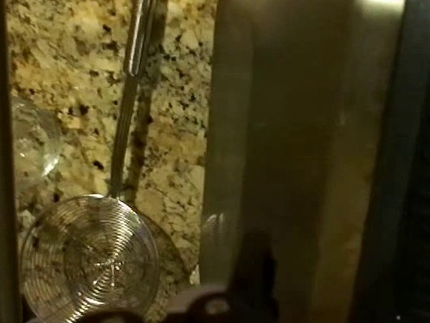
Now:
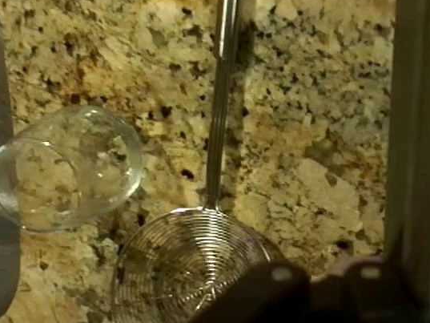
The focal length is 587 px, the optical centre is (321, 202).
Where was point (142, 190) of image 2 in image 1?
[58, 173]
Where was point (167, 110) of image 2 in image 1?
[85, 108]
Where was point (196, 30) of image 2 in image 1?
[114, 45]
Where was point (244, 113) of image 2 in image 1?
[149, 120]
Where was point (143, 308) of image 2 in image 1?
[53, 275]
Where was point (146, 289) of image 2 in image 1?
[56, 259]
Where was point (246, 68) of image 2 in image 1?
[153, 83]
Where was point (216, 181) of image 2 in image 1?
[119, 175]
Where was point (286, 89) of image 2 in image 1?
[185, 105]
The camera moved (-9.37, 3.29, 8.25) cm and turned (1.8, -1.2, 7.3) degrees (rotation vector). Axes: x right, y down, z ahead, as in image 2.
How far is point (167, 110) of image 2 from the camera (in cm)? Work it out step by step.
In image 1: (85, 108)
Lens distortion: small
Corrected for the turn = (85, 108) rotated by (-1.8, 1.2, -7.3) degrees = (91, 157)
Shift in x = 91 - 167 = -76 px
Pixels from centre = 91 - 321 = -230 px
Depth = (focal length * move right - pixels from centre * move ahead) / shift = (587 * (-9.37) - (-230) * 8.25) / (-76) = (-5500.19 - (-1897.5)) / (-76) = -3602.69 / (-76) = 47.4 cm
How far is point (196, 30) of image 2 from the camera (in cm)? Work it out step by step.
In image 1: (114, 45)
Lens distortion: small
Corrected for the turn = (114, 45) rotated by (-1.8, 1.2, -7.3) degrees = (112, 92)
Shift in x = 112 - 196 = -84 px
Pixels from centre = 112 - 321 = -209 px
Depth = (focal length * move right - pixels from centre * move ahead) / shift = (587 * (-9.37) - (-209) * 8.25) / (-84) = (-5500.19 - (-1724.25)) / (-84) = -3775.94 / (-84) = 45.0 cm
